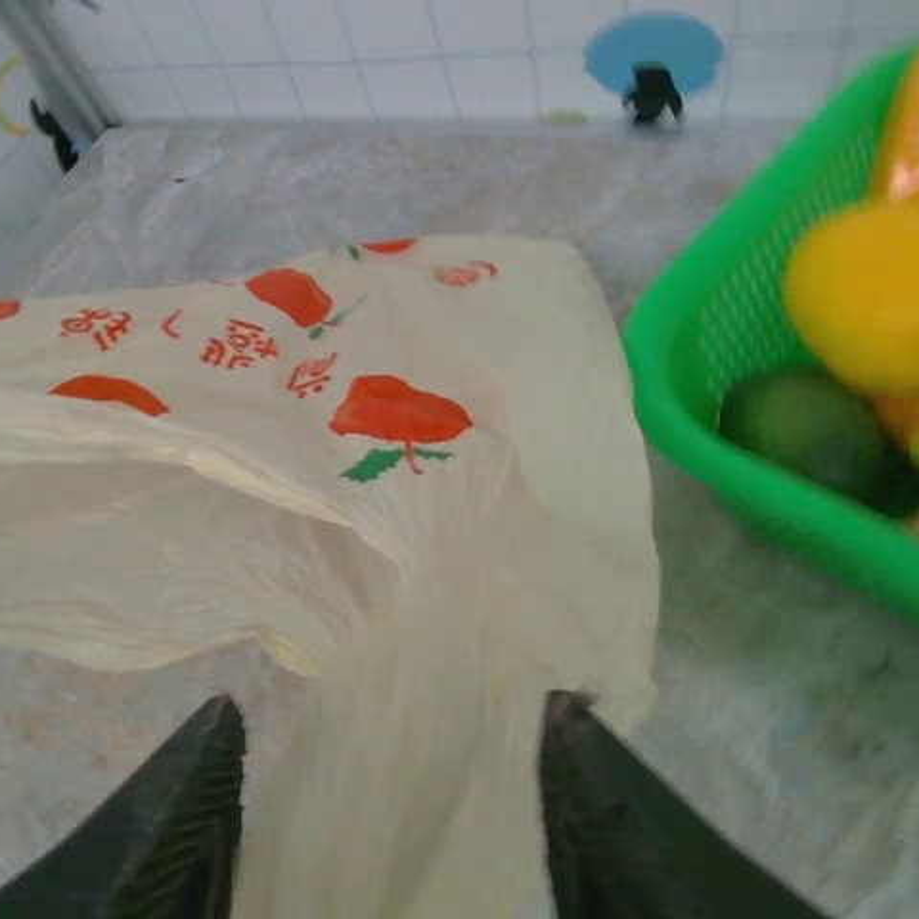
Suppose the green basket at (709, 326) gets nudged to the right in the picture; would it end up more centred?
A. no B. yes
A

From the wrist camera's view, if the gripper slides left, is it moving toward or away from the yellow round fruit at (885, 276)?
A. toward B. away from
B

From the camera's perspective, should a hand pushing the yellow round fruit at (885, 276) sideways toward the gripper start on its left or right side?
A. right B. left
A

